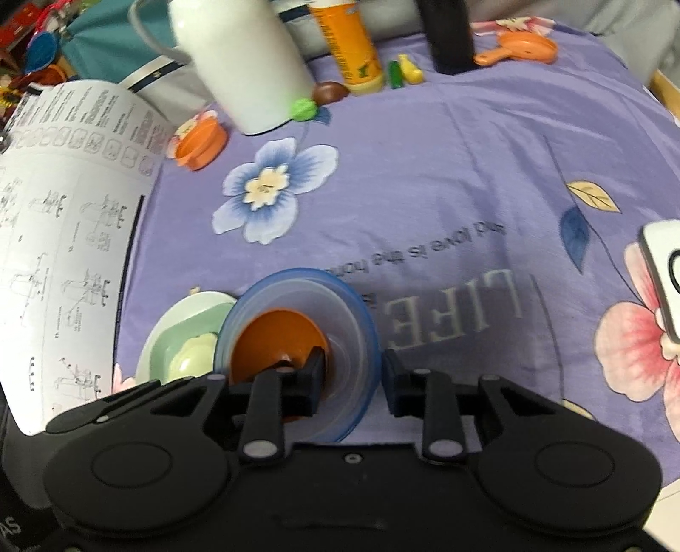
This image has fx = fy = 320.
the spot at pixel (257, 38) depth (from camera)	0.30 metres.
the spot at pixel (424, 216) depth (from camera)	0.26 metres.
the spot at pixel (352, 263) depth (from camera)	0.27 metres.
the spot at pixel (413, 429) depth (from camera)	0.19 metres.
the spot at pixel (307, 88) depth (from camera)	0.40 metres.
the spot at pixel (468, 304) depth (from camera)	0.22 metres.
